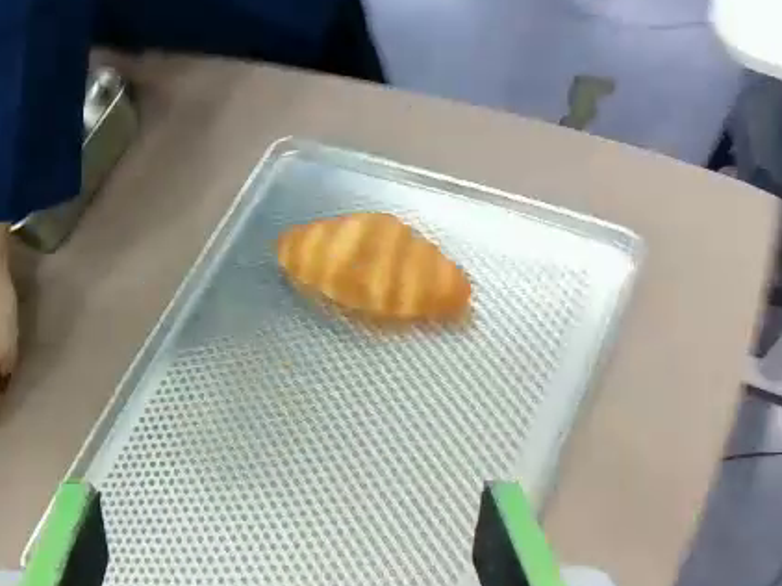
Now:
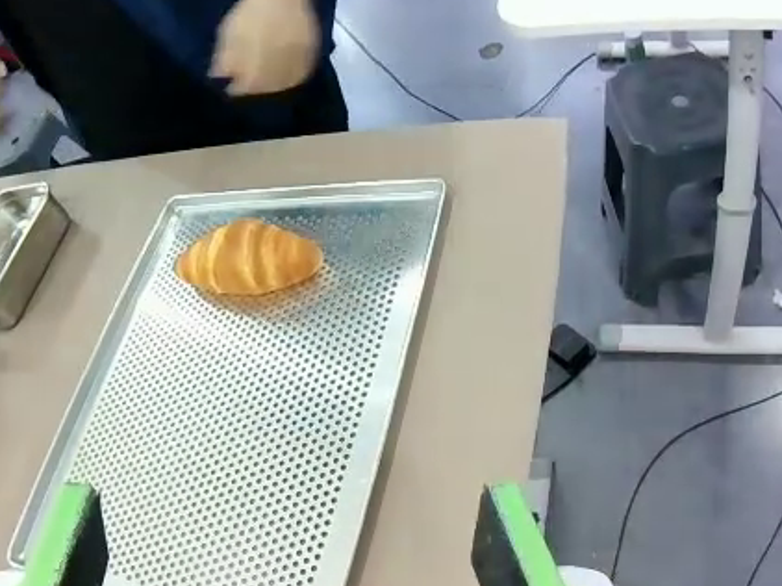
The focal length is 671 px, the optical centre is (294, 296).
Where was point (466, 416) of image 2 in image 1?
[606, 553]
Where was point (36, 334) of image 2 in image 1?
[80, 272]
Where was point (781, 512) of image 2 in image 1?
[780, 571]
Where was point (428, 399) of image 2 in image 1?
[569, 521]
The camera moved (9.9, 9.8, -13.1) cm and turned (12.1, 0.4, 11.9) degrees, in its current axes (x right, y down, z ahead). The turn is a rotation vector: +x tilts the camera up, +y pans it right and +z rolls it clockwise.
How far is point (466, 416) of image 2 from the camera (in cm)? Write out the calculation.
Same point in image 1: (606, 553)
Lens distortion: too large to triangulate
Depth by eye ~ 44.3 cm
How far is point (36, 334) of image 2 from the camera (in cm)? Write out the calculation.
Same point in image 1: (80, 272)
Lens distortion: too large to triangulate
Depth by eye ~ 69.7 cm
